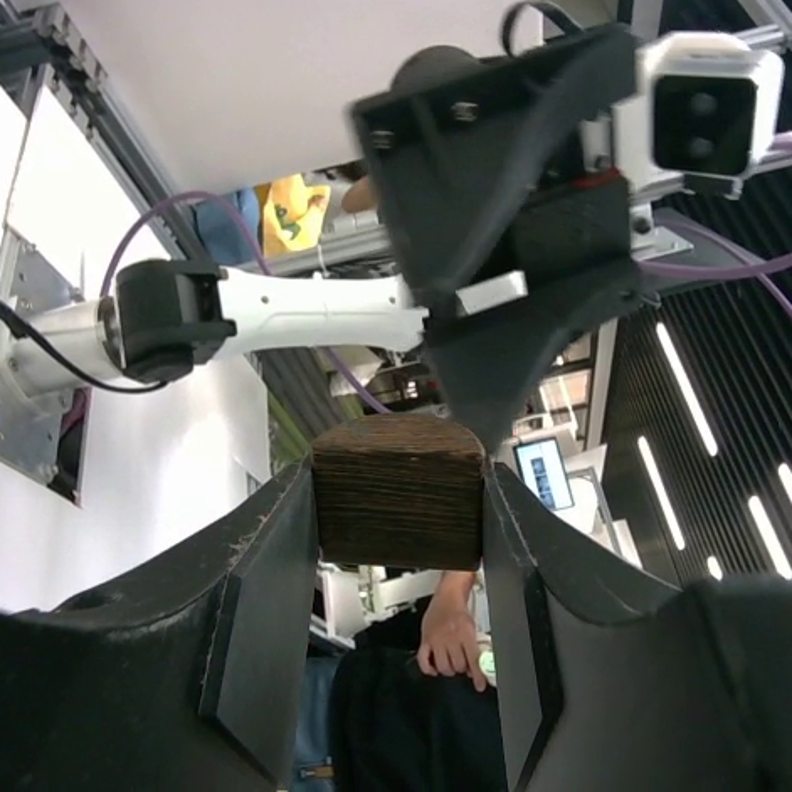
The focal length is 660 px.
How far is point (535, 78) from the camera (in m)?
0.217
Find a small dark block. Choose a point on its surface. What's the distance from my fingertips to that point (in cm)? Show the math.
Where the fingertips would meet: pixel (398, 471), depth ~ 14.9 cm
Small dark block: pixel (397, 476), depth ~ 13.4 cm
Ahead = object depth - fingertip depth = 13.4 - 14.9 = -1.5 cm
Right of the fingertips ~ 0.0 cm
Down from the fingertips ~ -0.1 cm
Distance = sqrt(ahead**2 + right**2 + down**2) = sqrt((-1.5)**2 + 0.0**2 + (-0.1)**2) = 1.5 cm
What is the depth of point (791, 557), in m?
3.439
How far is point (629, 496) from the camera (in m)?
4.573
